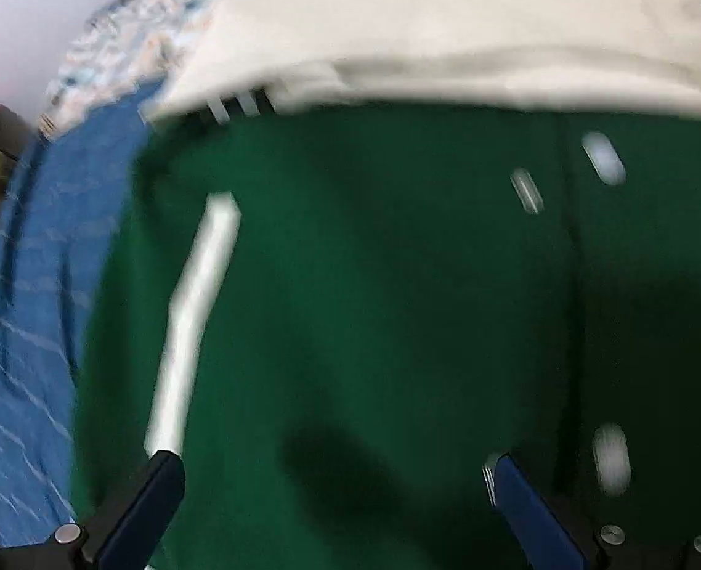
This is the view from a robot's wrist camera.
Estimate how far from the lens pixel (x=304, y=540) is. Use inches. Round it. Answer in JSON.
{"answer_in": 5}
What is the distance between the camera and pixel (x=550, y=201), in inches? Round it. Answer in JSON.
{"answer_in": 6}
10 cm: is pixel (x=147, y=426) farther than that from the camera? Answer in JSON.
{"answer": true}
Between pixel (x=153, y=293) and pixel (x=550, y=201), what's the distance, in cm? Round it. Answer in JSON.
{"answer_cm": 23}
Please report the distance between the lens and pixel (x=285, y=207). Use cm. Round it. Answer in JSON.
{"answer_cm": 20}
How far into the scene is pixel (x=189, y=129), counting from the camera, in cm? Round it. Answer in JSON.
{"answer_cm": 25}
